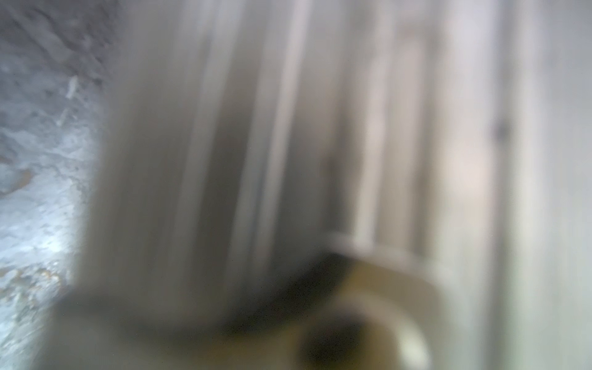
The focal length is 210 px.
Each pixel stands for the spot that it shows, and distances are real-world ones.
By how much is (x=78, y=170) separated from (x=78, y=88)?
2.9 centimetres

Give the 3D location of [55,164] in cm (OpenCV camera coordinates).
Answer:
(-8.0, -0.8, 7.0)

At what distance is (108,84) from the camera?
0.239 feet

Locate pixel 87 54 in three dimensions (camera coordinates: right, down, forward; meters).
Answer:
(-0.063, -0.039, 0.064)

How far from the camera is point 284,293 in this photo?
0.387 ft

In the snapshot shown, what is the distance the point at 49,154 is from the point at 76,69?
2.8cm

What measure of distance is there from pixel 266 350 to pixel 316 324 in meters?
0.05

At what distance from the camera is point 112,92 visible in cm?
7.5

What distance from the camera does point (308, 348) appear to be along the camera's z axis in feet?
0.21

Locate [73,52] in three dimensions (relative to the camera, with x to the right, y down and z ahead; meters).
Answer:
(-0.064, -0.038, 0.061)

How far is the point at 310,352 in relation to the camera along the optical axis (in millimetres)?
63

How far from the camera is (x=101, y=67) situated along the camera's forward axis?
0.07 m

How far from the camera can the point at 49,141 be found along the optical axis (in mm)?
66

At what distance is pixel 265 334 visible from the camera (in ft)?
0.35

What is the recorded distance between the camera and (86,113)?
0.07 m
